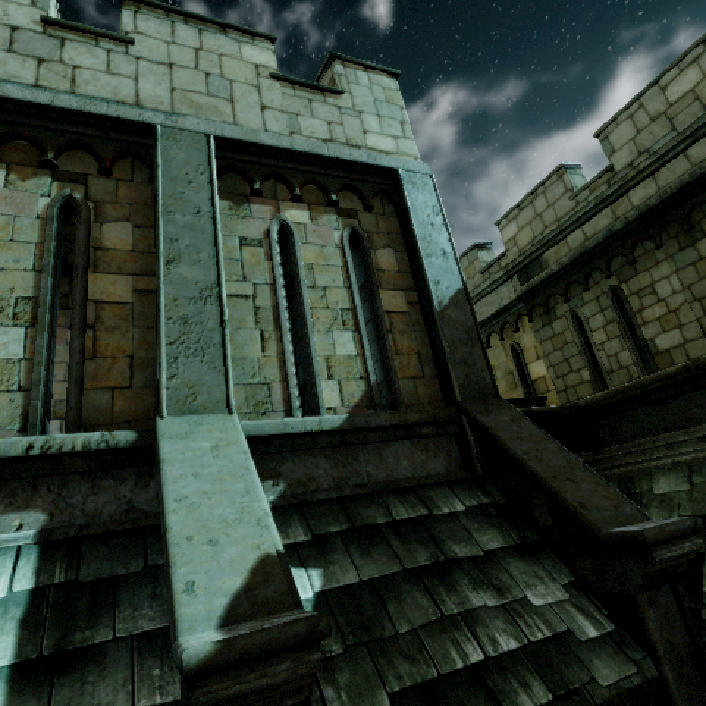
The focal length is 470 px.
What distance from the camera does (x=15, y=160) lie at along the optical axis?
454 centimetres

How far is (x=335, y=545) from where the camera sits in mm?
3979

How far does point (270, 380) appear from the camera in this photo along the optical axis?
483 centimetres

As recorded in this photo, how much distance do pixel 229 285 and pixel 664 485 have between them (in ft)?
16.3

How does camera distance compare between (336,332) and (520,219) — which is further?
(520,219)

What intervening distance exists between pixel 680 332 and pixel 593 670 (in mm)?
6725

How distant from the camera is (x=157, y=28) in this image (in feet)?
18.7

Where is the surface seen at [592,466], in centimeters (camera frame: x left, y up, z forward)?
(-292, -137, 593)

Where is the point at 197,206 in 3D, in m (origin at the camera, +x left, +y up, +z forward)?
(1.68, 1.59, 4.94)

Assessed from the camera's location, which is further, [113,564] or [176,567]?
[113,564]

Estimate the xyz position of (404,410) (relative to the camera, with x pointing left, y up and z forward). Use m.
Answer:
(-0.57, -0.63, 5.32)

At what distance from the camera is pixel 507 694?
10.6 ft

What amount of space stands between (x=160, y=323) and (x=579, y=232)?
870cm

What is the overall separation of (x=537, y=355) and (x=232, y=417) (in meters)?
8.73

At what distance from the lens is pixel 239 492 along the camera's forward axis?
11.3ft

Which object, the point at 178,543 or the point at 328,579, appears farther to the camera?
the point at 328,579

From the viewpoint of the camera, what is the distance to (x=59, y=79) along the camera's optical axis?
483 cm

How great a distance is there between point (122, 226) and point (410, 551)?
13.8 feet

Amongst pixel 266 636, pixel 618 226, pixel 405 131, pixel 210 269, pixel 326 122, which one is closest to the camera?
pixel 266 636

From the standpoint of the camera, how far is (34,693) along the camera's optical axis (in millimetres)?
2640

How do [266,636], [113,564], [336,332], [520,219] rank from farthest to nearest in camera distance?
[520,219]
[336,332]
[113,564]
[266,636]

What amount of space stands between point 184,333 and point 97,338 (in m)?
0.78

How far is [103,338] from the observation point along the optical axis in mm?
4290
